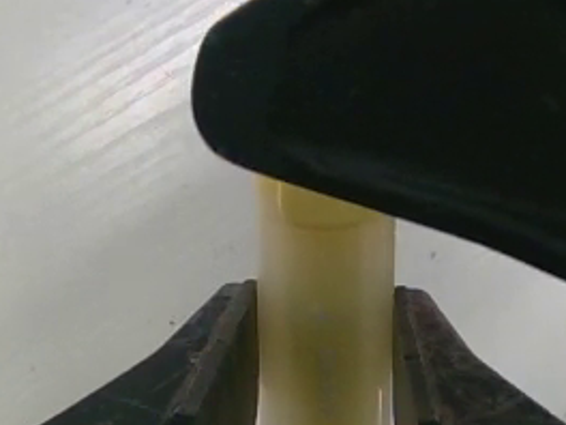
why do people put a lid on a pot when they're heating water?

it keeps the heat in so the water boils faster.

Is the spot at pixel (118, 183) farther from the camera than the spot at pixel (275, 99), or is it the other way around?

spot at pixel (118, 183)

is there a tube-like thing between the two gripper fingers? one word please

yes

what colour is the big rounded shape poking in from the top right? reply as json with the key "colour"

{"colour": "black"}

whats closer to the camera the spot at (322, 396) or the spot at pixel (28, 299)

spot at (322, 396)

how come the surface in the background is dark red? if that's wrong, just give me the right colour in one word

white

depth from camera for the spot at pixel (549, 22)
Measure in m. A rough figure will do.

0.07

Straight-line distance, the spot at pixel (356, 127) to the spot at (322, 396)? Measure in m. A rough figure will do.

0.08

